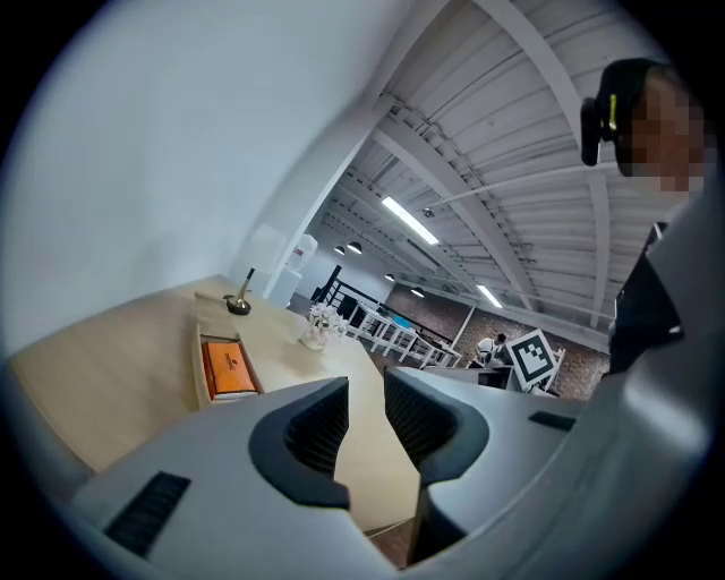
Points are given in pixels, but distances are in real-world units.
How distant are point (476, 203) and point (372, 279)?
11.017 feet

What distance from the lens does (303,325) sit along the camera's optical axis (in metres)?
0.897

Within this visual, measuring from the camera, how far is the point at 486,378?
0.584 ft

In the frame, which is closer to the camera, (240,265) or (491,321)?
(240,265)

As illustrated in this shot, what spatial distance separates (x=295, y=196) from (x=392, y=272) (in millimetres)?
4177

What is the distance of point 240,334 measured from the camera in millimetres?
503

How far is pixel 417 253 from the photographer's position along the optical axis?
4.448 meters

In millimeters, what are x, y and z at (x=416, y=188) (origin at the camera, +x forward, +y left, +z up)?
(2592, -849, 1652)

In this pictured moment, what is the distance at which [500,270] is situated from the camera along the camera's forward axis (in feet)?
10.920

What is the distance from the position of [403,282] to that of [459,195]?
3.692 metres

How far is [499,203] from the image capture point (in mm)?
1864

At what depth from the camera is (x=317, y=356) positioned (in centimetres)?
68.1

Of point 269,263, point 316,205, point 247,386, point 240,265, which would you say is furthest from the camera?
point 316,205

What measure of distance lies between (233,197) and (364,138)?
54.47 inches

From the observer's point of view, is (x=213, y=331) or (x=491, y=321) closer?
(x=213, y=331)

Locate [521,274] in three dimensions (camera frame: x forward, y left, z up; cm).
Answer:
(272.9, -312.0, 23.8)

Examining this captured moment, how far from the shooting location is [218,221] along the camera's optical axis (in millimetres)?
569

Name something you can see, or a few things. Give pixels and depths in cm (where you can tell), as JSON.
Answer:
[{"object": "orange pack", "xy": [229, 368], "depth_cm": 26.5}, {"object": "container", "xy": [205, 366]}]
